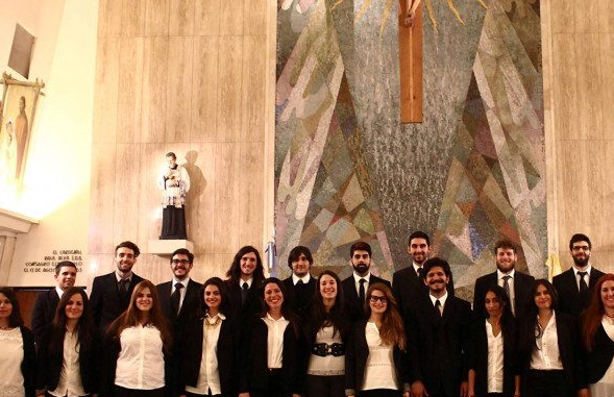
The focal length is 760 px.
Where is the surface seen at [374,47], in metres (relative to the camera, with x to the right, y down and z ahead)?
(0.81, -1.80, 9.05)

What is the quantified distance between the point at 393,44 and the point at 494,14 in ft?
4.14

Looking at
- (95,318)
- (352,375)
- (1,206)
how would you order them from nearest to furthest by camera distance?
1. (352,375)
2. (95,318)
3. (1,206)

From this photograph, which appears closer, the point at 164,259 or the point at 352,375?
the point at 352,375

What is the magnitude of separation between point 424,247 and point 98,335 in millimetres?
2050

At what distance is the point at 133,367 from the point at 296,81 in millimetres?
5292

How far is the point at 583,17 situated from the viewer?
8829 mm

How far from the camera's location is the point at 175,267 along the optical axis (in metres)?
5.11

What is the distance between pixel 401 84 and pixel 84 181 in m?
3.92

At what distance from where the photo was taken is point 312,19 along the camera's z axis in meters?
9.14

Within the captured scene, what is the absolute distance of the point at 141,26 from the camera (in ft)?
30.5

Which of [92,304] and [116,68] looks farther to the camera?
[116,68]

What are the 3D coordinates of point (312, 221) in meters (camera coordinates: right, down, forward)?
(0.06, 0.26, 8.71)

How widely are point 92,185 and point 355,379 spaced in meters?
5.58

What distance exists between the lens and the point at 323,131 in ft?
29.3

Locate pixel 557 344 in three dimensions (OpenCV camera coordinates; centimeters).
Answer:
(144, 84, 425)

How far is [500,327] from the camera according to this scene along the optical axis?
4.36 metres

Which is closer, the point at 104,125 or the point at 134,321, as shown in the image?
the point at 134,321

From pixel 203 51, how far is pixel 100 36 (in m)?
1.25

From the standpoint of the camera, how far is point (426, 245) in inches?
191

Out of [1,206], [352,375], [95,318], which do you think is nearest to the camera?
[352,375]

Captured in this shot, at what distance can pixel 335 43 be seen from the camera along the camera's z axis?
358 inches

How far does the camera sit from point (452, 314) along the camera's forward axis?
445 centimetres
